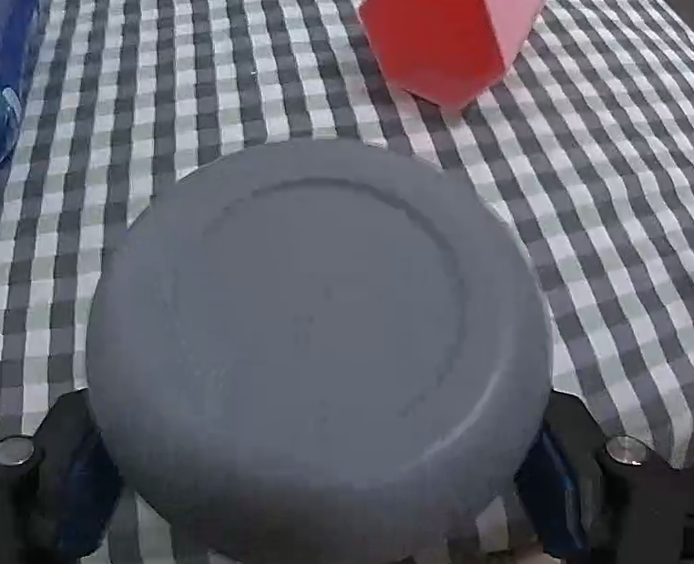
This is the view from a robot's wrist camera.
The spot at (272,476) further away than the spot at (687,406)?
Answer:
No
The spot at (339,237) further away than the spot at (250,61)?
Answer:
No
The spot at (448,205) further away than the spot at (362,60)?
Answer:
No
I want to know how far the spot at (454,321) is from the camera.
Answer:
78 millimetres, roughly.
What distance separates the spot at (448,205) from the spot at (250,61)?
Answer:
About 188 millimetres.
